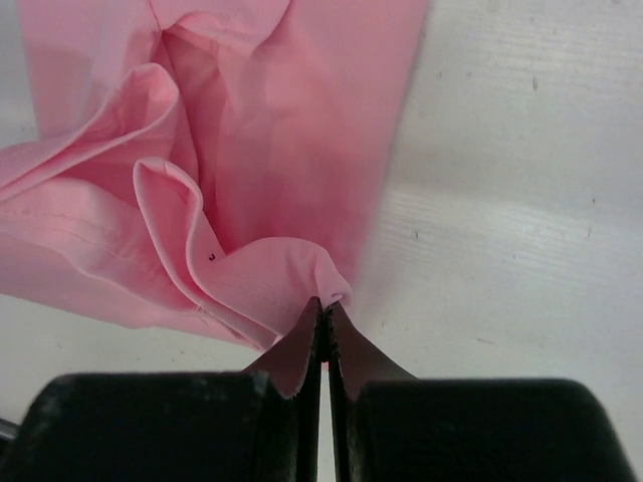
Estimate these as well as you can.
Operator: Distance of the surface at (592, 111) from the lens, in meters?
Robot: 0.178 meters
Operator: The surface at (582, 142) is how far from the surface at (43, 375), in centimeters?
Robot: 48.4 centimeters
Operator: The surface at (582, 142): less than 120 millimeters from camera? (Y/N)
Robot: N
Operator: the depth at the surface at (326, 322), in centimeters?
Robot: 12.1 centimeters
